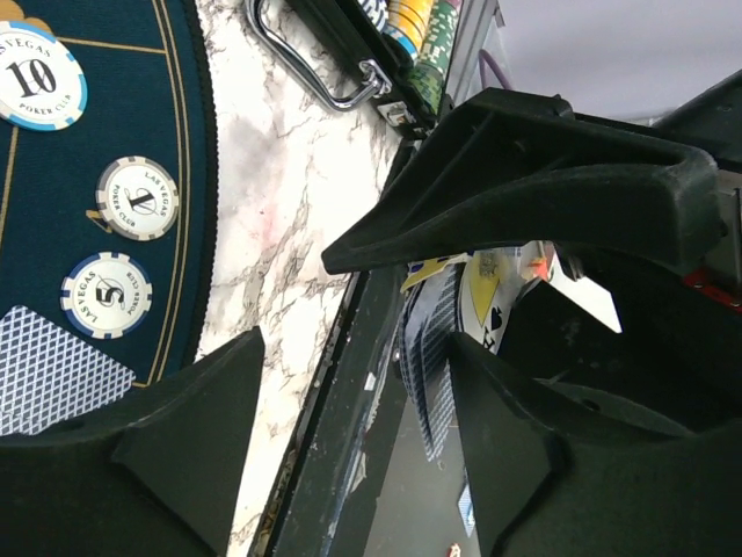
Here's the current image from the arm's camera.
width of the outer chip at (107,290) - 4 cm
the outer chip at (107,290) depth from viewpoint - 21 cm
